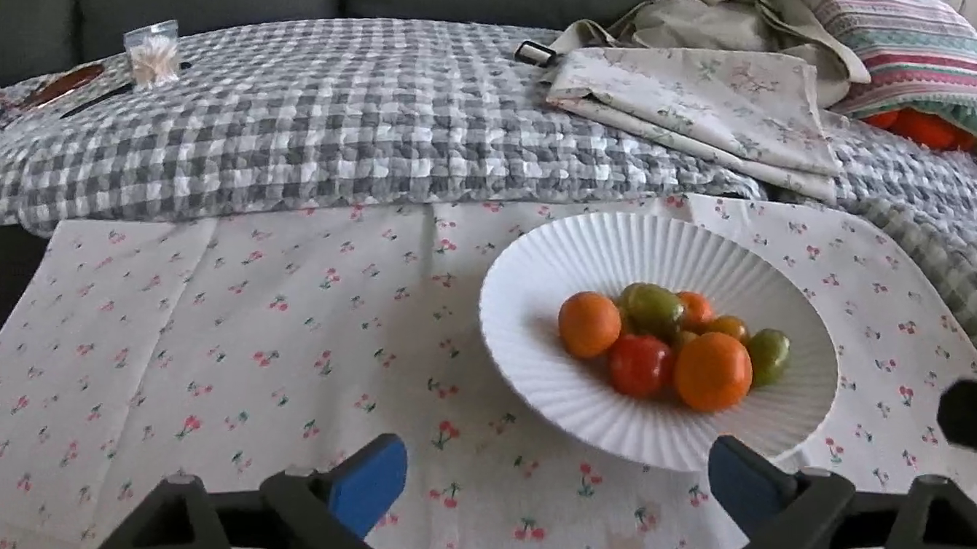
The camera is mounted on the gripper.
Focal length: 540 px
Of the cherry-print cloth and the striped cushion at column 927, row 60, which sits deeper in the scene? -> The striped cushion.
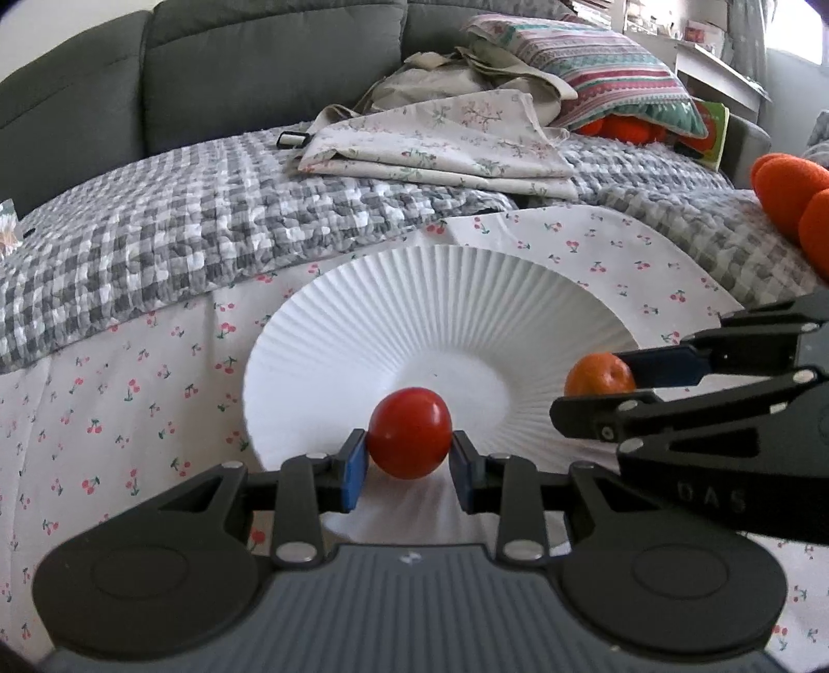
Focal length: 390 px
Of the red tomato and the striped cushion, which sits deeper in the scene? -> The striped cushion.
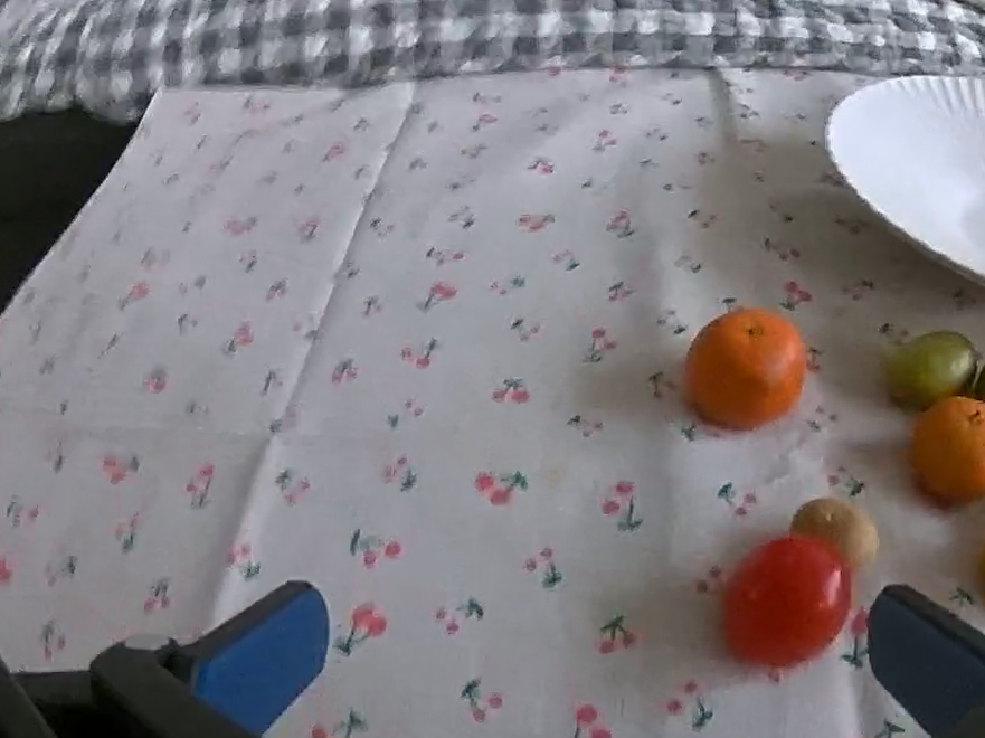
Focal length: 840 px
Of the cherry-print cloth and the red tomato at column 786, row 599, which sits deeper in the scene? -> The cherry-print cloth.
